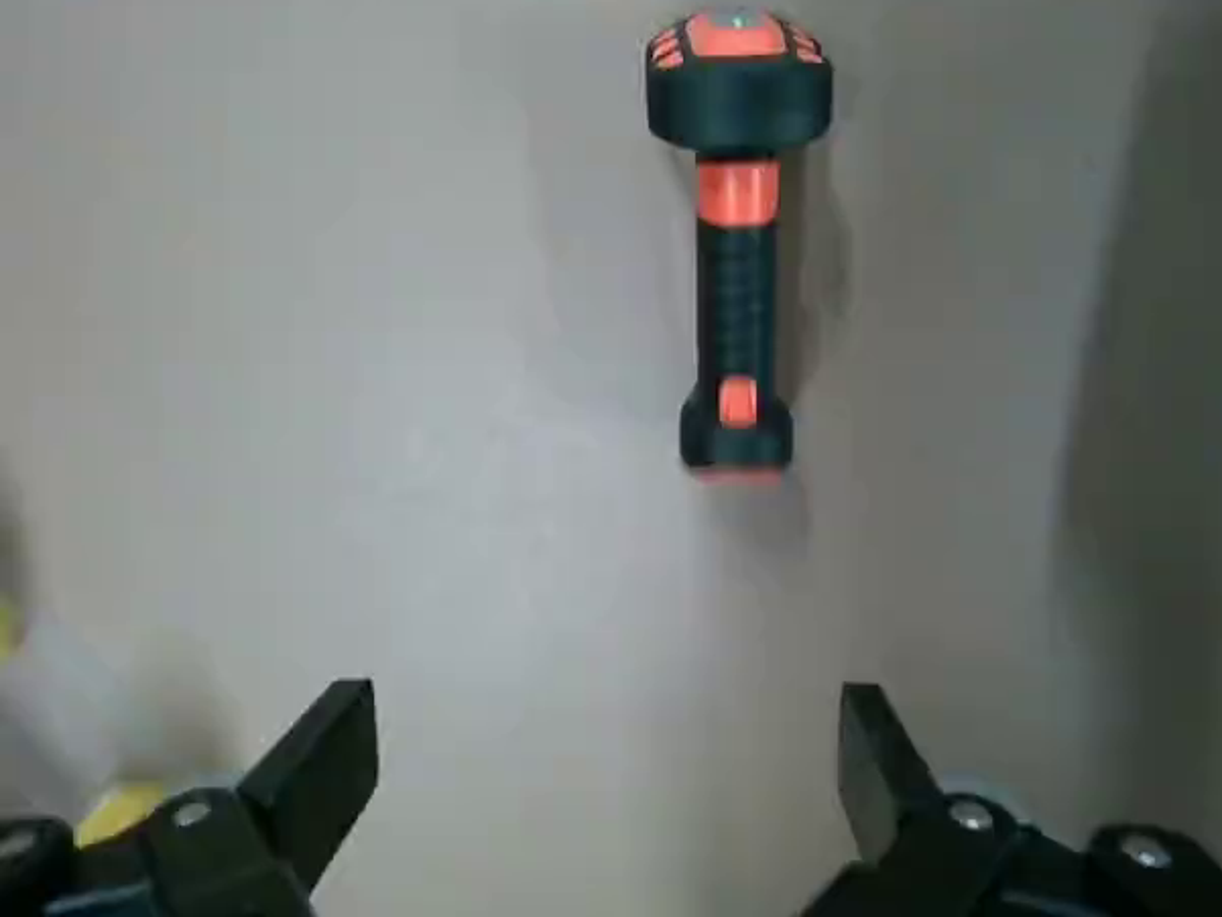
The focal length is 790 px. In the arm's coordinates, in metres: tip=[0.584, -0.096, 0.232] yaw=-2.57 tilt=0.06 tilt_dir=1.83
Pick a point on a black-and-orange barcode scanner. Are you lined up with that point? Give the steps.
Black-and-orange barcode scanner: at (739, 82)
Going straight down, the gripper lands at: (654, 458)
Gap right in the picture ≈ 0.033 m
Gap up in the picture ≈ 0.149 m
Picture right, in the arm's axes = (cos(yaw), sin(yaw)) = (cos(-2.57), sin(-2.57)) = (-0.841, -0.541)
Picture up, in the arm's axes = (-sin(yaw), cos(yaw)) = (0.541, -0.841)
Move = gap right × picture right + gap up × picture up = 0.033 × (-0.841, -0.541) + 0.149 × (0.541, -0.841) = (0.053, -0.143) m
New position = tip + move = (0.584, -0.096) + (0.053, -0.143) = (0.637, -0.239) m
Length of the move = √(0.053² + (-0.143)²) = 0.153 m
Lined up (within 0.02 m)? 0.153 ≥ 0.02, so no
